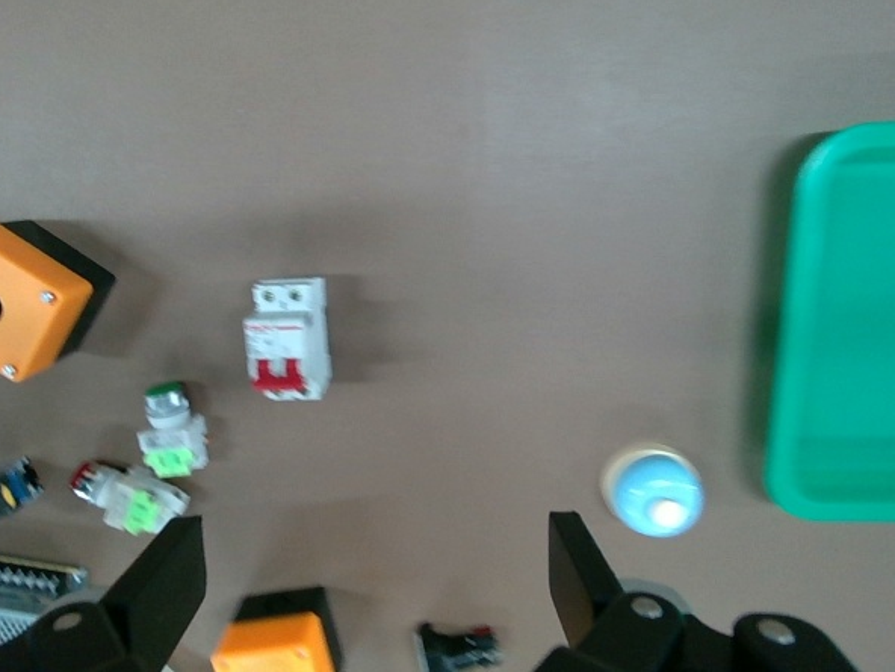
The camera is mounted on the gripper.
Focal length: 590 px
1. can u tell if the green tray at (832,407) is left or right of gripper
right
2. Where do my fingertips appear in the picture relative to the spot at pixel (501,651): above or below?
above
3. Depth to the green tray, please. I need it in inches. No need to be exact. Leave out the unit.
16
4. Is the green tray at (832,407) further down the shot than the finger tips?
no
